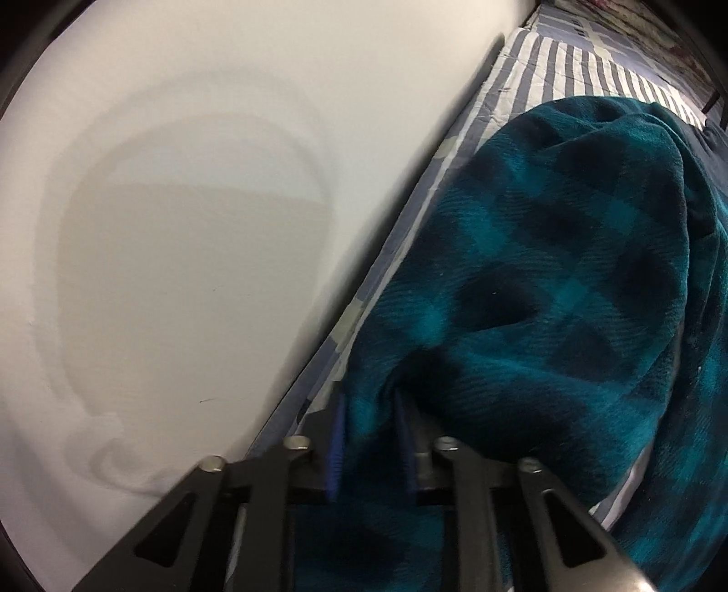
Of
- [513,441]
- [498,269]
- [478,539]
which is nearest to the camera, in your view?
[478,539]

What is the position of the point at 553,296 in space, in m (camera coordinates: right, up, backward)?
(0.078, 0.008, -0.096)

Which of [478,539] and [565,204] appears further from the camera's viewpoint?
[565,204]

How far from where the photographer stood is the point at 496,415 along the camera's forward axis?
8.6cm

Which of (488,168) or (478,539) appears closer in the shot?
(478,539)

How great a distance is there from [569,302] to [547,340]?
0.020 metres

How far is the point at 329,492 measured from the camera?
67 mm

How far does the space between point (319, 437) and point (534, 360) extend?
0.275 ft

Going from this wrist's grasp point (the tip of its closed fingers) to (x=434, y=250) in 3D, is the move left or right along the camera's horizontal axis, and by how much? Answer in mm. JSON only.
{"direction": "right", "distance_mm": 28}

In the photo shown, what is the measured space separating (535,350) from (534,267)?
36 millimetres

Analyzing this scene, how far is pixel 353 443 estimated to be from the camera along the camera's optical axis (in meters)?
0.099

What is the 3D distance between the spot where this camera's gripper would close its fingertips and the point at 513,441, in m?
0.071

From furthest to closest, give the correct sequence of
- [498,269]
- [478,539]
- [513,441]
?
[498,269]
[513,441]
[478,539]

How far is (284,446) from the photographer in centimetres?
7.8

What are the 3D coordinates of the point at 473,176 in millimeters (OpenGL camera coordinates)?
(52, 65, -113)

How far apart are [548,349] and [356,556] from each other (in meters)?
0.116

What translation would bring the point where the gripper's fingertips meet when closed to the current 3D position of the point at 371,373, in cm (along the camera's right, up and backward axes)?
(0.2, 1.4, 1.9)

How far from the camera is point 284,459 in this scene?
0.238 ft

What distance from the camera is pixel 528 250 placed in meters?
0.105

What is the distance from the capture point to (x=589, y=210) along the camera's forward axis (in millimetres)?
92

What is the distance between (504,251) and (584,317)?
46 mm

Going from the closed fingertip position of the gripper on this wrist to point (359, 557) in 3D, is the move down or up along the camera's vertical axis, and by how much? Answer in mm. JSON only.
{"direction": "down", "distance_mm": 65}

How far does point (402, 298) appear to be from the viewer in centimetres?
11.1

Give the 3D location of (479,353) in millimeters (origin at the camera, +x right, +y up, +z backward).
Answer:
(44, -14, -100)

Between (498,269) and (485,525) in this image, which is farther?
(498,269)

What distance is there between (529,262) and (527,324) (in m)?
0.028

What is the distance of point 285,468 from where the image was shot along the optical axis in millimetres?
69
